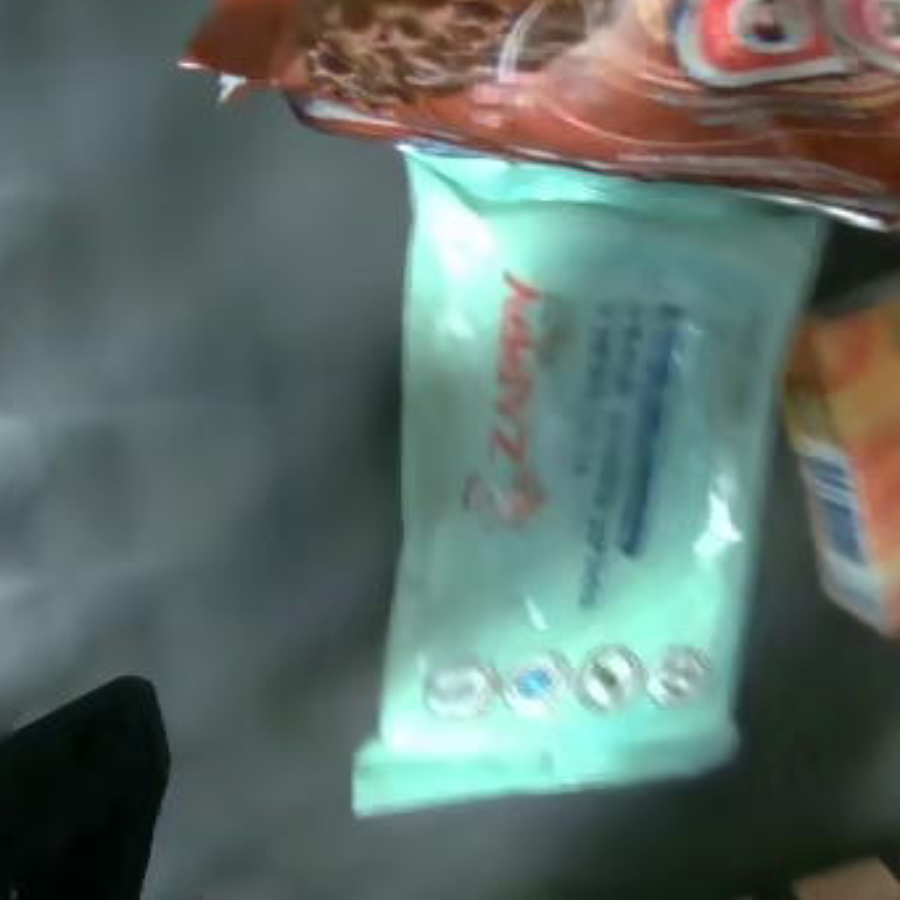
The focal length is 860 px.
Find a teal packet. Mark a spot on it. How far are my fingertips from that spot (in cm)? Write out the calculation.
Where the fingertips would meet: pixel (558, 729), depth ≈ 9.5 cm
Teal packet: pixel (605, 291), depth ≈ 15.7 cm
Forward = object depth - fingertip depth = 15.7 - 9.5 = 6.2 cm
Right of the fingertips ≈ 0.8 cm
Down from the fingertips ≈ -5.8 cm
Total distance = √(forward² + right² + down²) = √(6.2² + 0.8² + (-5.8)²) = 8.5 cm
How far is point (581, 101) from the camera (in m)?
0.138
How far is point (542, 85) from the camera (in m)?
0.133
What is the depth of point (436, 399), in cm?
15.4
